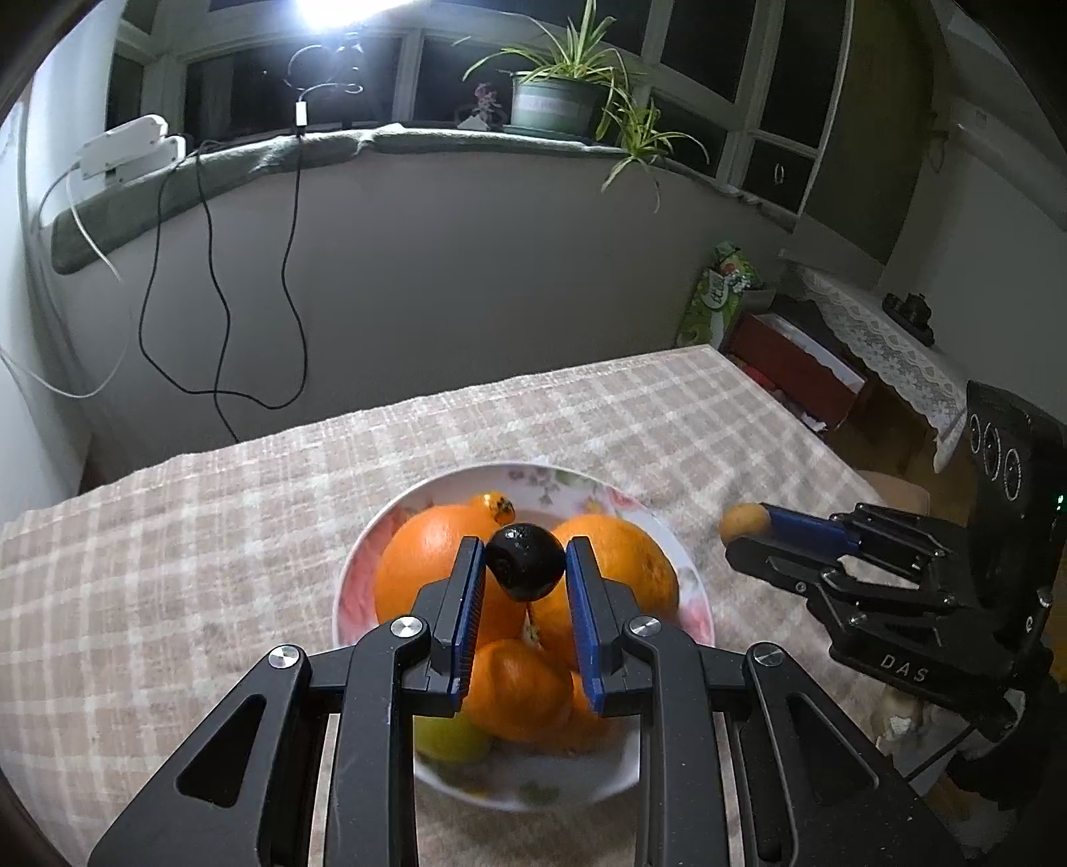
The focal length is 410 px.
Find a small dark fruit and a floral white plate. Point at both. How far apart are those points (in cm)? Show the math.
Small dark fruit: at (524, 555), depth ≈ 11.3 cm
Floral white plate: at (513, 777), depth ≈ 12.0 cm
Gap across the image ≈ 9.8 cm
Depth gap = 12.0 − 11.3 = 0.7 cm
Straight-line distance = √(gap across the image² + depth gap²) = √(9.8² + 0.7²) = 9.8 cm
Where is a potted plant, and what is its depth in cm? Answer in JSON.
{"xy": [565, 95], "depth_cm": 44.6}
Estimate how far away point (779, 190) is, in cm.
154.2
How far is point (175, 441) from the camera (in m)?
0.419
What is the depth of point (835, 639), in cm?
10.0
